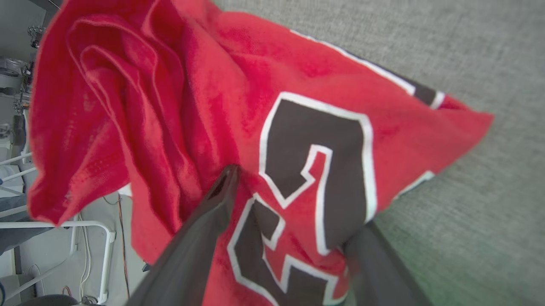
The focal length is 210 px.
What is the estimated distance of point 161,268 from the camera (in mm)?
58
